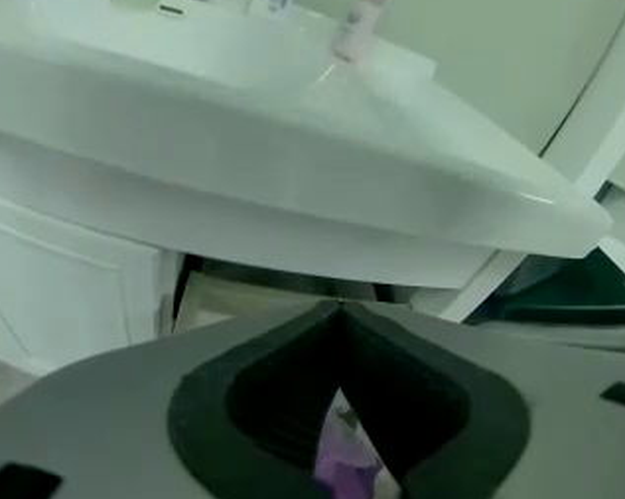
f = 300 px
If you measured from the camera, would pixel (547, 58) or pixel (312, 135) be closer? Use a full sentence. Between pixel (547, 58) and pixel (312, 135), the one more in the foreground is pixel (312, 135).
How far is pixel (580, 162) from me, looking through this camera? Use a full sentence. The distance between the lens and pixel (580, 162) is 32.4 inches.
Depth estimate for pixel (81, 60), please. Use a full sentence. In camera coordinates, pixel (81, 60) has a depth of 3.4 inches.
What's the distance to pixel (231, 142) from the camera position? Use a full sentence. The range from the camera to pixel (231, 142) is 4.7 inches.
